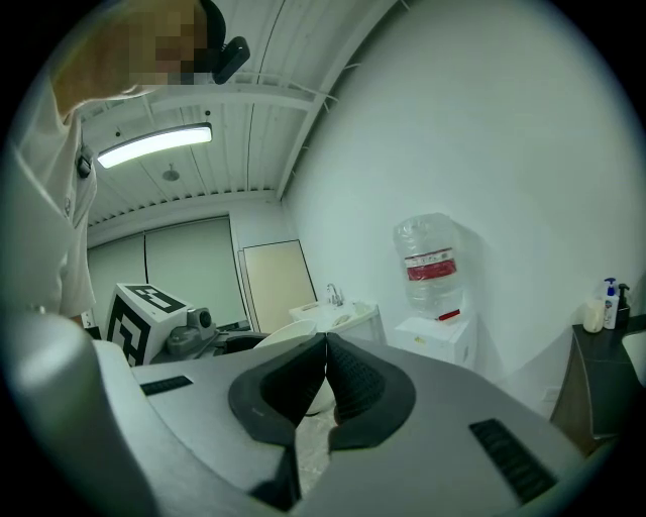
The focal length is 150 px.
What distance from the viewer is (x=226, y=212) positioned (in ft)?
7.691

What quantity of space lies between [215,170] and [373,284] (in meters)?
2.424

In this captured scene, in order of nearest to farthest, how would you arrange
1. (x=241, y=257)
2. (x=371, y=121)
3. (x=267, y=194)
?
(x=371, y=121) < (x=241, y=257) < (x=267, y=194)

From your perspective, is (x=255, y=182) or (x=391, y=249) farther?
(x=255, y=182)

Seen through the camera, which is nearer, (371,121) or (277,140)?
(371,121)

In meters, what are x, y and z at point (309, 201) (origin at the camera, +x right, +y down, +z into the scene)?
(-0.190, -0.698, 1.816)

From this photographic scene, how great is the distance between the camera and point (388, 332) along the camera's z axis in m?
1.041

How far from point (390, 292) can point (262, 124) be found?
203.0 centimetres

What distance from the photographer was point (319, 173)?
1491 millimetres

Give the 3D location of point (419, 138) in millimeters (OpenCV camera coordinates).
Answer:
(480, -605, 584)

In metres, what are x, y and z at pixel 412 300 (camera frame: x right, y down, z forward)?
(0.353, 0.172, 0.555)

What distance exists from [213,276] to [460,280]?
116.53 inches

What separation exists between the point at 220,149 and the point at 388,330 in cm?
254.9

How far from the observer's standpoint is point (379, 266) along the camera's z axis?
1035 millimetres

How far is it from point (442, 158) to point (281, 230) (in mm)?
2424

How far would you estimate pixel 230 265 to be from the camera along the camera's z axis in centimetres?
235.6

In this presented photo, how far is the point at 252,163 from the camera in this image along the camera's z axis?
1.809 meters

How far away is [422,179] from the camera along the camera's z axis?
645 millimetres

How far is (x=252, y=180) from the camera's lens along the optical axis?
2.181 meters

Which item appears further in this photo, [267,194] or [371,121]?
[267,194]

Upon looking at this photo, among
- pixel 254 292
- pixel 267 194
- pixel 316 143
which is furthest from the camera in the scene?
pixel 267 194

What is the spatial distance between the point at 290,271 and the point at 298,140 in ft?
5.455

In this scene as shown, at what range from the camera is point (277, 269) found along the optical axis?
82.52 inches
